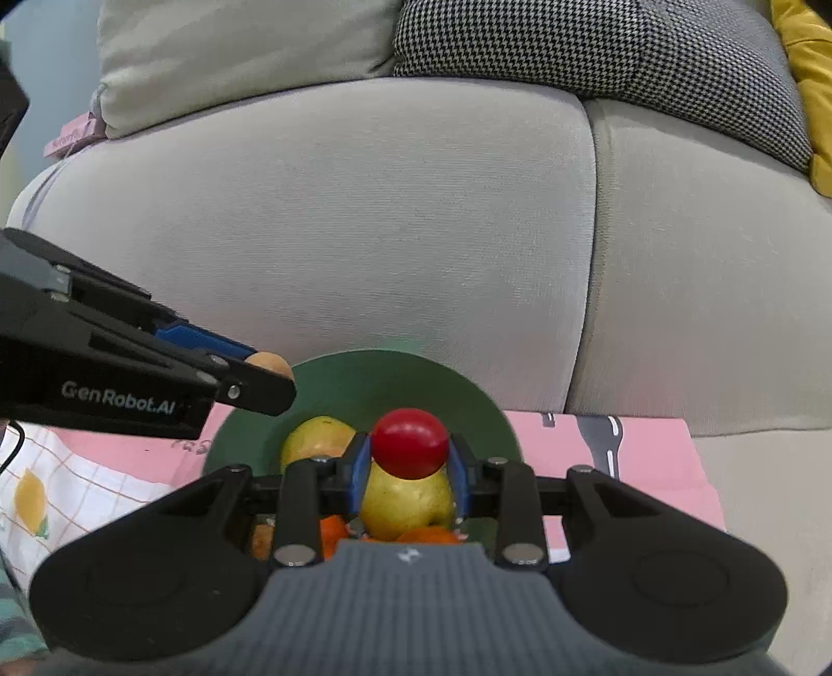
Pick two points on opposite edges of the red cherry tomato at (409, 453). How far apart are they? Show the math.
Actual span: about 2.5 cm
Endpoints: (409, 408), (409, 479)
Span in the image = 479 - 408 = 71 px
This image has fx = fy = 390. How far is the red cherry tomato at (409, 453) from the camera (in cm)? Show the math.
Depth = focal length * actual span / span in the image = 390 * 2.5 / 71 = 13.7 cm
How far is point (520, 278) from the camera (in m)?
0.296
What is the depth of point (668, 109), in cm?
25.1
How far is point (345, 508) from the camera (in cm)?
9.4
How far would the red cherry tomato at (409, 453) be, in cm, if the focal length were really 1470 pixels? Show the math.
Depth = focal length * actual span / span in the image = 1470 * 2.5 / 71 = 51.8 cm
